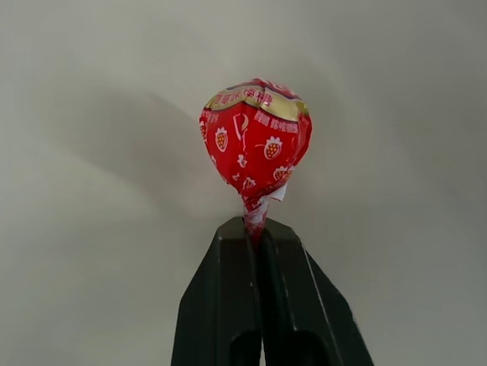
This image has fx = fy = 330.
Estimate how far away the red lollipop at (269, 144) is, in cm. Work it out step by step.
Real size ≈ 2.6 cm
Endpoints: (218, 172), (311, 122)
Size in the image = √((311 - 218)² + (172 - 122)²) = 106 px
Distance from the camera = focal length × real size / size in the image = 330 × 2.6 / 106 = 8.1 cm
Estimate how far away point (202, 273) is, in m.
0.069
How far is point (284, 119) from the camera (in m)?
0.076
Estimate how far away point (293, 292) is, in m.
0.064
